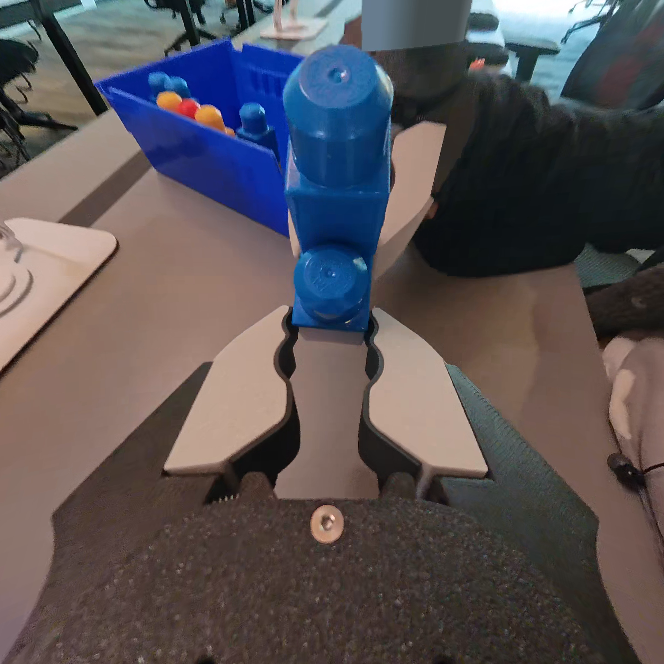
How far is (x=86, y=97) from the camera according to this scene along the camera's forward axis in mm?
1755

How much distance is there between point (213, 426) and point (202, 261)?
11.23 inches

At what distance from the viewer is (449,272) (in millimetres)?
294

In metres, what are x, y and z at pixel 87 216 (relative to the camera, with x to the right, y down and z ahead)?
(-0.310, -0.146, 0.353)

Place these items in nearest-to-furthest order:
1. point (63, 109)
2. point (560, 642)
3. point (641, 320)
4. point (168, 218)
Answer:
point (560, 642) < point (641, 320) < point (168, 218) < point (63, 109)

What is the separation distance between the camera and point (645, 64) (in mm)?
667

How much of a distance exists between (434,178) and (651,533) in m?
0.261

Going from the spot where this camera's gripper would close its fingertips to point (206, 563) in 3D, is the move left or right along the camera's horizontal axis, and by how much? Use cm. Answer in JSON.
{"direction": "left", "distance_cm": 1.9}

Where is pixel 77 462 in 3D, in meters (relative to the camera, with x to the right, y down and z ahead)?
(-0.185, 0.095, 0.203)

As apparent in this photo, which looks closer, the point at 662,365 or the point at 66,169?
the point at 662,365

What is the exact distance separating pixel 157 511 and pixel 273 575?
0.027 meters

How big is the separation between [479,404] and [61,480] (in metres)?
0.274

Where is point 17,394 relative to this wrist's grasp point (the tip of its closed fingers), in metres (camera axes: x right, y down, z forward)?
(-0.258, 0.061, 0.086)

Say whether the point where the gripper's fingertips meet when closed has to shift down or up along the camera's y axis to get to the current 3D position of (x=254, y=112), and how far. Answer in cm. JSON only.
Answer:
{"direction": "up", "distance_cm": 21.7}

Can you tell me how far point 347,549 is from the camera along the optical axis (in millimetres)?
46

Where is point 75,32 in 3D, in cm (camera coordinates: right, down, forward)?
(-298.7, -348.2, 324.1)

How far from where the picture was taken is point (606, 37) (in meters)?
0.799

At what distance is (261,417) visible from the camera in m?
0.073

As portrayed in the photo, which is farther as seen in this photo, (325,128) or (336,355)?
(336,355)

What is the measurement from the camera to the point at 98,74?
256.4 cm

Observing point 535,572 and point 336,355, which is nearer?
point 535,572

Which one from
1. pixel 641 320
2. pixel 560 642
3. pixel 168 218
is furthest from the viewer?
pixel 168 218

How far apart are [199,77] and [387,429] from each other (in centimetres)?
54.9

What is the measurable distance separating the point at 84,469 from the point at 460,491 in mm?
257

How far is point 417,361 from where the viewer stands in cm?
9.4

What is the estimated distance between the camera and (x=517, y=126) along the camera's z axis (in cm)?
22.4

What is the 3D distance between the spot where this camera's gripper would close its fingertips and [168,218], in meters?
0.322
